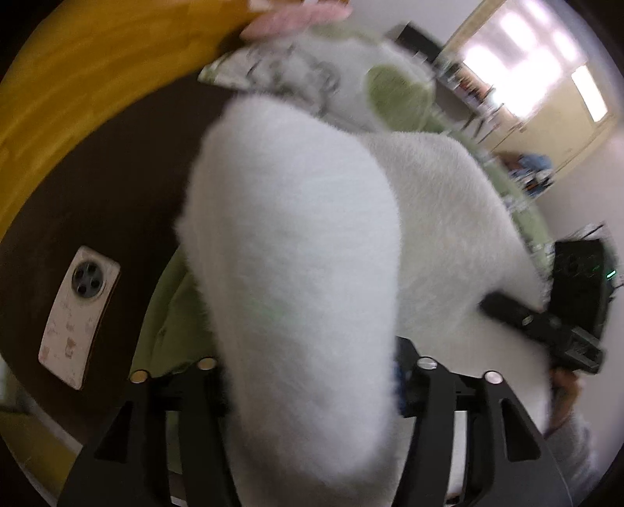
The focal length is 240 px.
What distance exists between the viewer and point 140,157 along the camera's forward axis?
11.59 inches

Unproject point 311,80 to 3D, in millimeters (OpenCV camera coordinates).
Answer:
(-4, -463, 501)

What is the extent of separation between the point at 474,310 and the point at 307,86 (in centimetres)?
62.4

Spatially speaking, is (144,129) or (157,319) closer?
(157,319)

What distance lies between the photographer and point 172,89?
1.290 feet

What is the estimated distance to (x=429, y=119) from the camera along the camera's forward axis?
2.171 ft

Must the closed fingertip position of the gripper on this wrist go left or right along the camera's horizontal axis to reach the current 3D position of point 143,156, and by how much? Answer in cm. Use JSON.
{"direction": "left", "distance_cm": 28.2}

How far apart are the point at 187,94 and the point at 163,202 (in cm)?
33.9

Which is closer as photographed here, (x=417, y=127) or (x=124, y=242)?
(x=124, y=242)

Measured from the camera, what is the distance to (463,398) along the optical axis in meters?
0.061

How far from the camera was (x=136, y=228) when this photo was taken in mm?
253

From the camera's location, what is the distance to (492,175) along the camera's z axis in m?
0.728

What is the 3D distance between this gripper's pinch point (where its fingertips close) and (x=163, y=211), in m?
0.275

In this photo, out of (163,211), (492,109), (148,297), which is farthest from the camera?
(492,109)

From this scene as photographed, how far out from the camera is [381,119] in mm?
559

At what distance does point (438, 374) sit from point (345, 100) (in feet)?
2.135

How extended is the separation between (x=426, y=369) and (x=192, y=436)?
3.19 inches

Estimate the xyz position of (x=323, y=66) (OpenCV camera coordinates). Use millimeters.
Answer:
(26, -507, 483)

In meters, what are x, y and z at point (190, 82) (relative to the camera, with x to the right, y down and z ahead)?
(-0.315, -0.453, 0.430)

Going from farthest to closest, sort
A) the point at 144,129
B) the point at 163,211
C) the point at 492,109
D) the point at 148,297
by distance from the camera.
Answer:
the point at 492,109, the point at 144,129, the point at 163,211, the point at 148,297

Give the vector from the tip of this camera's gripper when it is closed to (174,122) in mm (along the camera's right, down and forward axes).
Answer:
(-270, -300, 225)

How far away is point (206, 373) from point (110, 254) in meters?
0.269

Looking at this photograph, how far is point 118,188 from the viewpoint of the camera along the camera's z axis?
0.848 feet

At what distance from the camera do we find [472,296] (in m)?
0.131

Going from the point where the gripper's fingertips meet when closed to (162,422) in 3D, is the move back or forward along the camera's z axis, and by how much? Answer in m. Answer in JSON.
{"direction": "back", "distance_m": 0.077}

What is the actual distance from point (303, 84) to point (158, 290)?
593 millimetres
